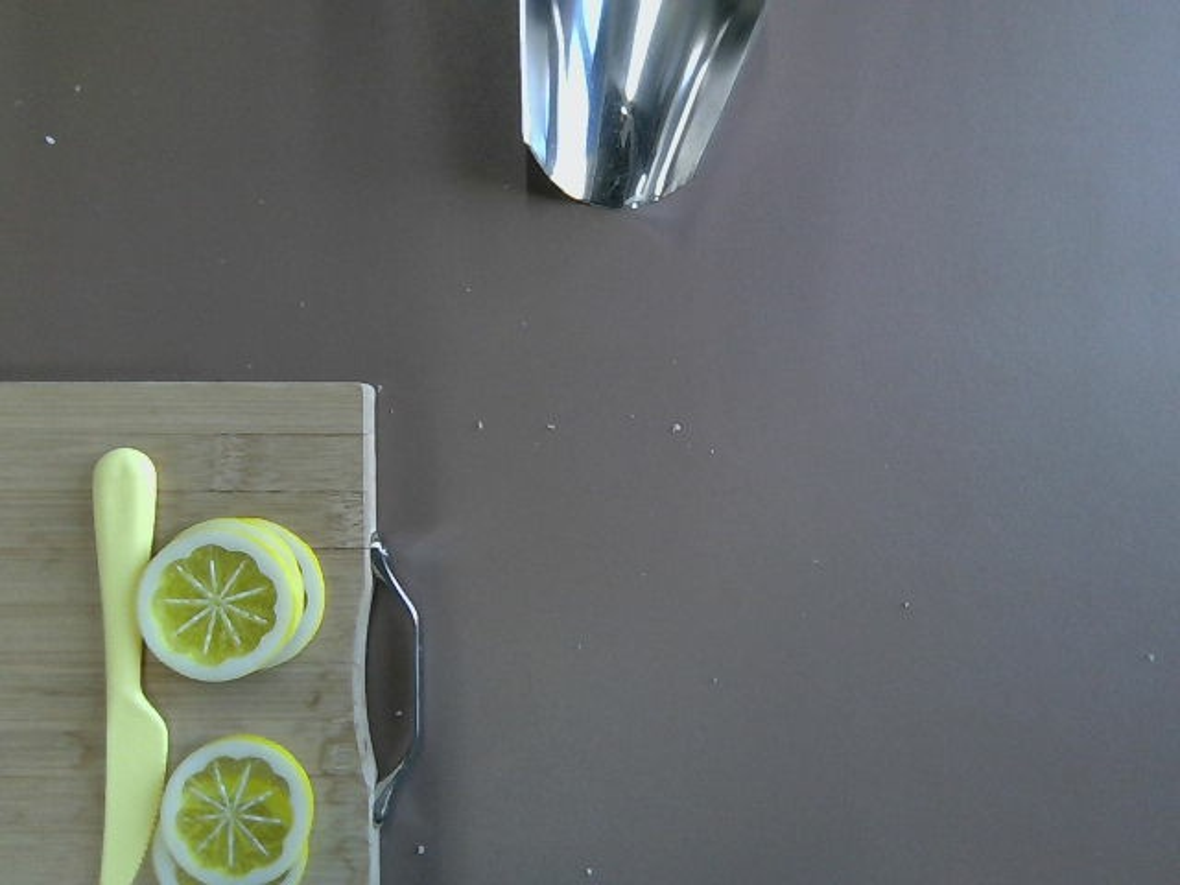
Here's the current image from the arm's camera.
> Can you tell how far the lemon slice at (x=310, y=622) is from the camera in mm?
Close to 323 mm.
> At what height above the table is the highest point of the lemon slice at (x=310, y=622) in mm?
It reaches 24 mm.
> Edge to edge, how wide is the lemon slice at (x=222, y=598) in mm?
It measures about 62 mm.
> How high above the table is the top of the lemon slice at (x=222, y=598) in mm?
Its top is 31 mm up.
